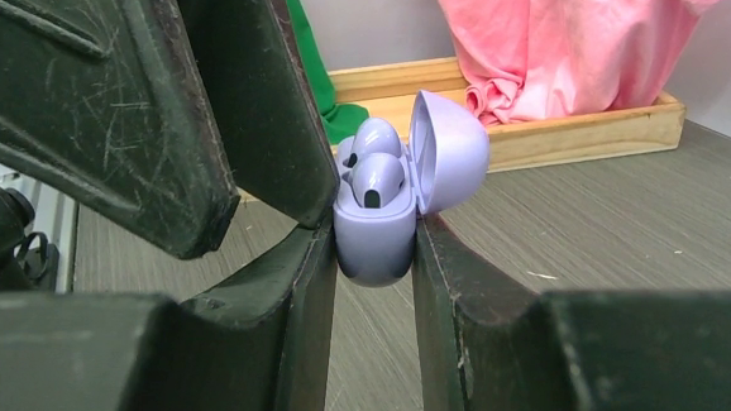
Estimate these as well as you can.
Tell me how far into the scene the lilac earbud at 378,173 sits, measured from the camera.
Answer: About 11.8 cm.
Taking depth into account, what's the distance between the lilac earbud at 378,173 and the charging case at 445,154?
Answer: About 1.7 cm.
